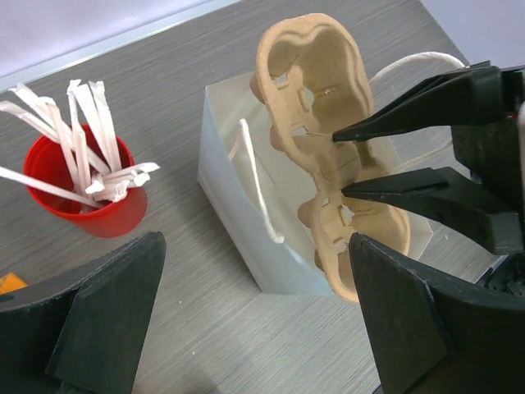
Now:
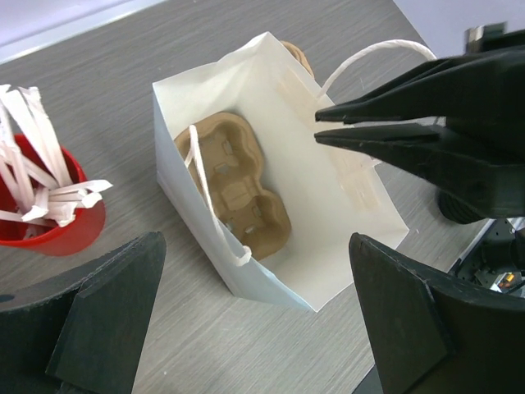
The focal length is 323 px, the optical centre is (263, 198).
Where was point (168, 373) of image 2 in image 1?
[196, 354]
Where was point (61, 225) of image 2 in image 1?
[115, 200]
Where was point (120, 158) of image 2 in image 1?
[162, 152]
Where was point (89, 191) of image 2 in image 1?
[139, 172]
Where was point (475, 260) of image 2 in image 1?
[508, 271]
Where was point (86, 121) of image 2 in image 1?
[134, 119]
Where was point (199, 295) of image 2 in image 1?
[228, 283]
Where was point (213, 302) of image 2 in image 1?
[241, 291]
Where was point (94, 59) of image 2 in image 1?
[144, 64]
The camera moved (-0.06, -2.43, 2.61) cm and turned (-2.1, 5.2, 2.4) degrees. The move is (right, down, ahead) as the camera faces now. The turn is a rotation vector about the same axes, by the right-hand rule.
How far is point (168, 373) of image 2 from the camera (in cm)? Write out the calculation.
Match in image 1: (196, 354)
Lens distortion: small
Without the rotation = (196, 354) rotated by (2.1, -5.2, -2.4) degrees = (173, 346)
Parallax in y = 346 - 373 = -27 px
Pixels from centre = 346 - 198 = 148 px
Depth = (focal length · move down - pixels from centre · move ahead) / parallax = (323 · (-2.43) - 148 · 2.61) / (-27) = (-784.89 - 386.28) / (-27) = -1171.17 / (-27) = 43.4 cm
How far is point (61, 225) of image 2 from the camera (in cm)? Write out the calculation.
Match in image 1: (115, 200)
Lens distortion: small
Without the rotation = (115, 200) rotated by (2.1, -5.2, -2.4) degrees = (78, 195)
Parallax in y = 195 - 225 = -30 px
Pixels from centre = 195 - 198 = -3 px
Depth = (focal length · move down - pixels from centre · move ahead) / parallax = (323 · (-2.43) - (-3) · 2.61) / (-30) = (-784.89 - (-7.83)) / (-30) = -777.06 / (-30) = 25.9 cm
